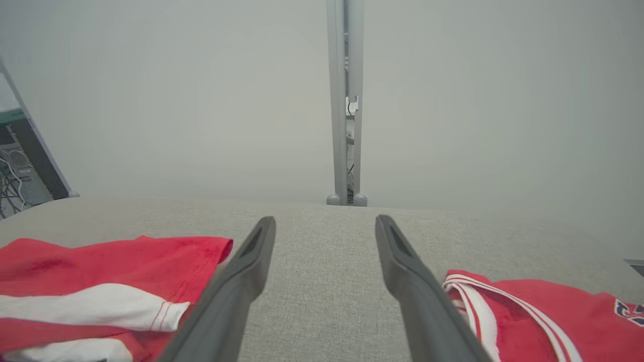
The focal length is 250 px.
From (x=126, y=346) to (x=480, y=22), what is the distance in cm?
71.8

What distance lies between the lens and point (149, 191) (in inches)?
32.67

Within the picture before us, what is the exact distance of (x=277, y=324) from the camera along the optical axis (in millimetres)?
217

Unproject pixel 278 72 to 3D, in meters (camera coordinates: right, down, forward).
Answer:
(-0.105, -0.311, 0.598)

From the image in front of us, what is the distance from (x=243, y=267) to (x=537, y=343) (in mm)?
219

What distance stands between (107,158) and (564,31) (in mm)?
1245

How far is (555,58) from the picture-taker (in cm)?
47.9

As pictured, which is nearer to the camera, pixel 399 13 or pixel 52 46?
pixel 399 13

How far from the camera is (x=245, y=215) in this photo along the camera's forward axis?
0.39 meters

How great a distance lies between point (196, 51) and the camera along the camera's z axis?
0.60 metres

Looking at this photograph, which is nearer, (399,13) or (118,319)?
(118,319)

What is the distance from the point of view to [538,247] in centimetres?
29.7

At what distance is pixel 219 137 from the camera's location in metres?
0.70

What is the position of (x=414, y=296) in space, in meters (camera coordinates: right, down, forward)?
(0.027, 0.028, 0.071)

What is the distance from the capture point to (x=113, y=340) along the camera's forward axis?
0.531 ft

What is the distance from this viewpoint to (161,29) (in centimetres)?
59.1

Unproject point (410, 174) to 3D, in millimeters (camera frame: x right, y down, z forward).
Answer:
(237, -68, 662)

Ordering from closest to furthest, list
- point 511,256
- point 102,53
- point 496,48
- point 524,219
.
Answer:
point 511,256
point 524,219
point 496,48
point 102,53

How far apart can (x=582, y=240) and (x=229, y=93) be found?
2.451 feet

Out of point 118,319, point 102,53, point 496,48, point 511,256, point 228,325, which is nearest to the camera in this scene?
point 228,325

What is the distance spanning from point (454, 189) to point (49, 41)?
1183 mm

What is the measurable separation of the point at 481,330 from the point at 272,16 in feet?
2.19
